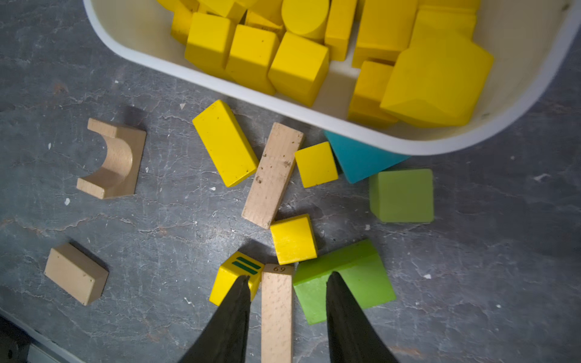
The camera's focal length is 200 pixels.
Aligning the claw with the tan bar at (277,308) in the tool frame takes 0.8 centimeters left and 7.1 centimeters down.
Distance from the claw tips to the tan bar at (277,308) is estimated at 8.1 centimeters.
